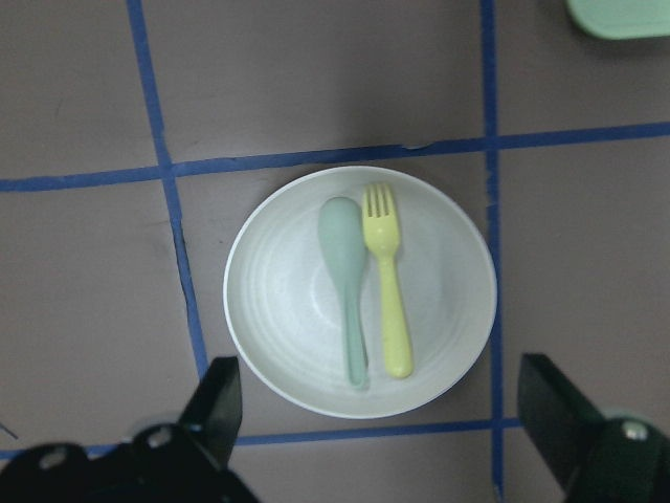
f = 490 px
Q1. I want to know how far point column 127, row 350 is from the camera. Measure in cm. No need to be exact. Leave out the unit.
A1. 40

Q2. what is distance of point column 80, row 430 to the camera
Measure in cm. No need to be exact. Leave out the unit.
A2. 42

Q3. Estimate the camera's range to point column 456, row 24. Measure in cm. No need to be exact. Leave out the unit.
A3. 33

